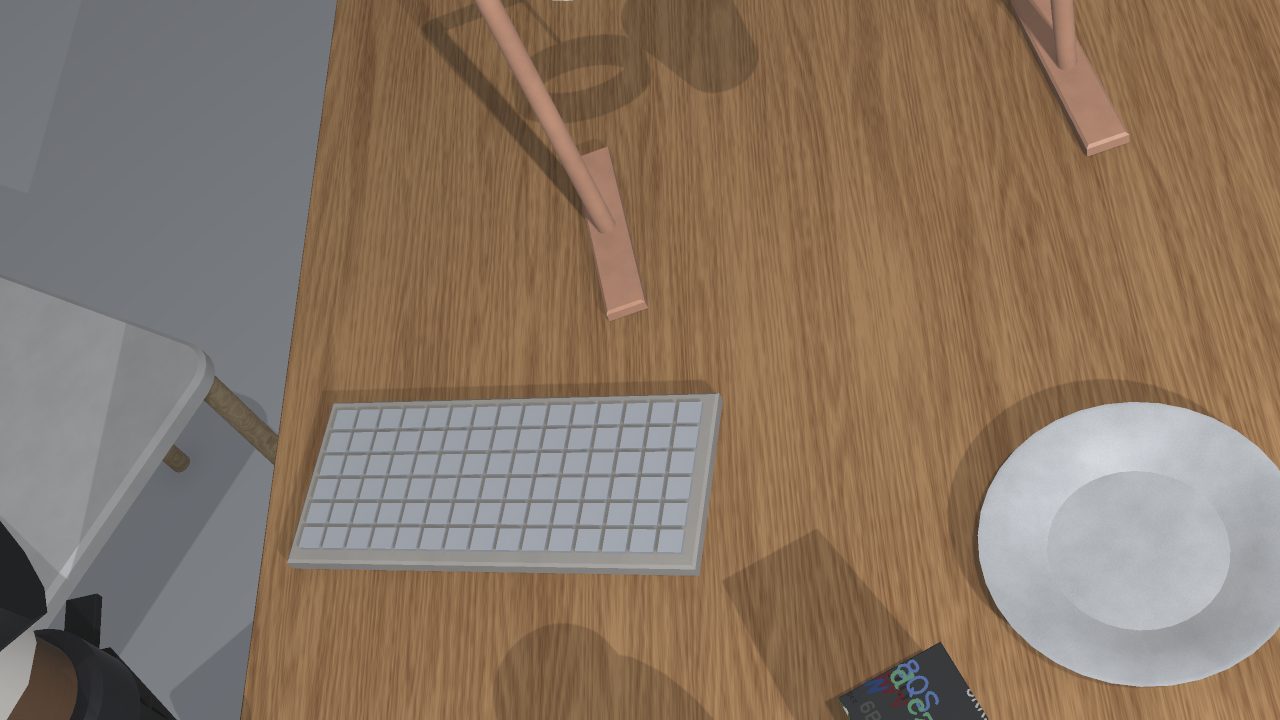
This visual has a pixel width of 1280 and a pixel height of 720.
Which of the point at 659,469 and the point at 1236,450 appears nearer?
the point at 1236,450

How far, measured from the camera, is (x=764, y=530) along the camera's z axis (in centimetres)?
92.8

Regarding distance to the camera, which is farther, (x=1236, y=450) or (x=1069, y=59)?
(x=1069, y=59)

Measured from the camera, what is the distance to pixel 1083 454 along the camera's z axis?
87.8 cm

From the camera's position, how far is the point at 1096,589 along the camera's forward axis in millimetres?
838

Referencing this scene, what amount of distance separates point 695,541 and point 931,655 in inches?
7.87

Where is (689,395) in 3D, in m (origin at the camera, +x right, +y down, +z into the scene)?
(0.034, 0.024, 0.983)

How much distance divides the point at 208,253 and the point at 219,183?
0.148 metres

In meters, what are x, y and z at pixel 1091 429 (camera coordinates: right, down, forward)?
(0.276, 0.043, 0.879)

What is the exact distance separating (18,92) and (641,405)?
2156mm

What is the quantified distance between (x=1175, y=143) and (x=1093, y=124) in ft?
0.184

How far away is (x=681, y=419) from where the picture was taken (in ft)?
3.186

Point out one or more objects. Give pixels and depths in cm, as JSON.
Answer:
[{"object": "plate", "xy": [1136, 544], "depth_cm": 84.5}]

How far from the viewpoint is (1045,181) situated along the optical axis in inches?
39.59

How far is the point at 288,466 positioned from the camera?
1074 mm

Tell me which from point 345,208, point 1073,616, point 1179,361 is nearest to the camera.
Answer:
point 1073,616

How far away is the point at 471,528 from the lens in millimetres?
979

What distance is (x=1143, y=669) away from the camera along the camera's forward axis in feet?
2.605
